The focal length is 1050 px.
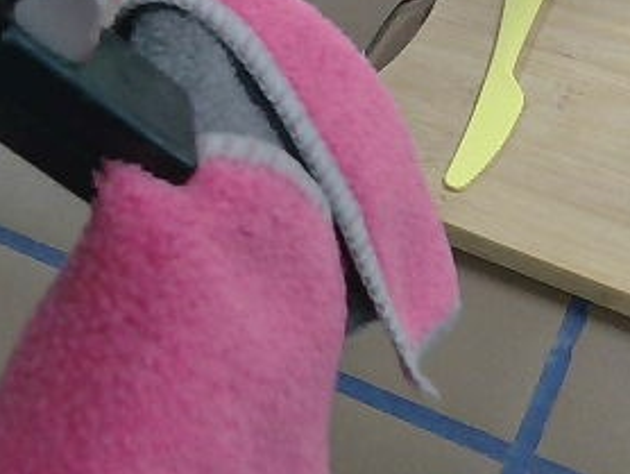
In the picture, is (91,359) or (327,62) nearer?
(91,359)

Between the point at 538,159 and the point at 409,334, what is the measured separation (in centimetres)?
32.6

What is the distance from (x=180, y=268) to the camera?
0.597 ft

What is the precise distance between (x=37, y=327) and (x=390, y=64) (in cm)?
41.4

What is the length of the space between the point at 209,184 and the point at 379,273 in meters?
0.041

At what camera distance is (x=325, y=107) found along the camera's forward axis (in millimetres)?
201

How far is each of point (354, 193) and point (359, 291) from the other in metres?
0.020

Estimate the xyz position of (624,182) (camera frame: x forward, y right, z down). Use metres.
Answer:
(0.515, 0.149, -0.027)

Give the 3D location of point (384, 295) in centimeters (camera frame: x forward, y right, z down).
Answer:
(21.2, 1.4, 1.2)

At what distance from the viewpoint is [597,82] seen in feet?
1.819

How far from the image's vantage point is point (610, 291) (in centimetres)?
48.3

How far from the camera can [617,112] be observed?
1.774ft

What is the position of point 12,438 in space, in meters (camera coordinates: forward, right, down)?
(0.177, -0.051, 0.034)

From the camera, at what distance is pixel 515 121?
1.781 ft

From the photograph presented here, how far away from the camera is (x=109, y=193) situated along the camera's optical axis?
0.607 feet

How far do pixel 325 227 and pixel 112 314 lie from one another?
44 mm

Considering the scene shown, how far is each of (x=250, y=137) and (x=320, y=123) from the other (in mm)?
14

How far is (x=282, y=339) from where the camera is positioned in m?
0.189

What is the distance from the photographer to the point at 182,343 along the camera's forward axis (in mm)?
179
